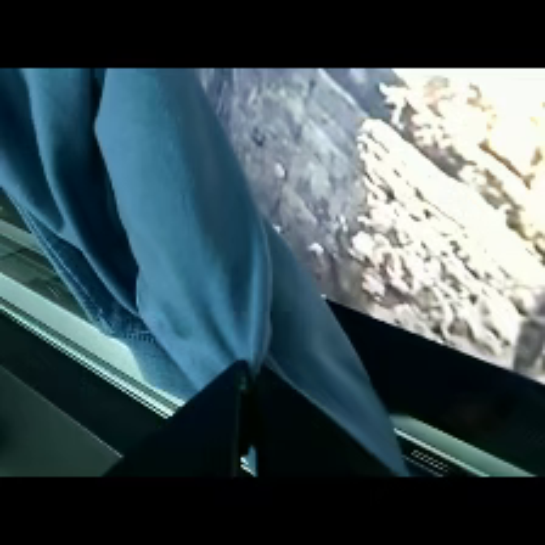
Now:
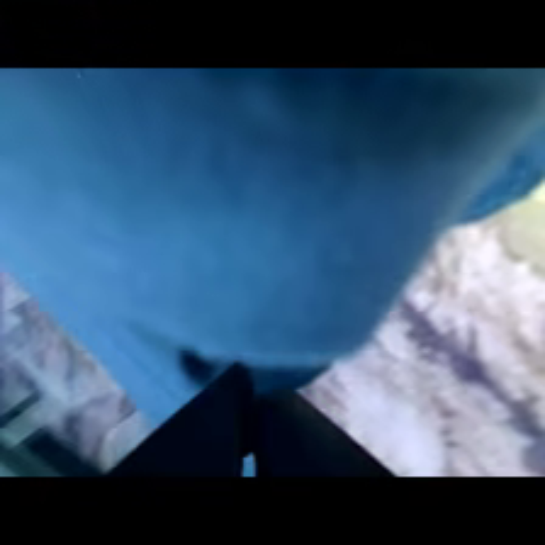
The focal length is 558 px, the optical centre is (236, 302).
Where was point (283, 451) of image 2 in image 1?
on the gripper
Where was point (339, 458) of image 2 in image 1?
on the gripper
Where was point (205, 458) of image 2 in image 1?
on the gripper
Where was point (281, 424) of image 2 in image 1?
on the gripper
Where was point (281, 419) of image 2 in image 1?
on the gripper
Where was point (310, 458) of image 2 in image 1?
on the gripper
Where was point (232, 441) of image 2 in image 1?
on the gripper
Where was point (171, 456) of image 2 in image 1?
on the gripper
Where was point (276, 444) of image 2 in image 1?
on the gripper
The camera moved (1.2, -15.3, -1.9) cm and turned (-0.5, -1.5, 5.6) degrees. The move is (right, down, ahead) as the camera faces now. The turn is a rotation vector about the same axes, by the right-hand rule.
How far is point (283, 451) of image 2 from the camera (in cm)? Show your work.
In image 1: it moves with the camera, so can't triangulate
Depth ~ 14.1 cm
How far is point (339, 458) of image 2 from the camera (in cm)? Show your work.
In image 1: it moves with the camera, so can't triangulate
Depth ~ 13.0 cm
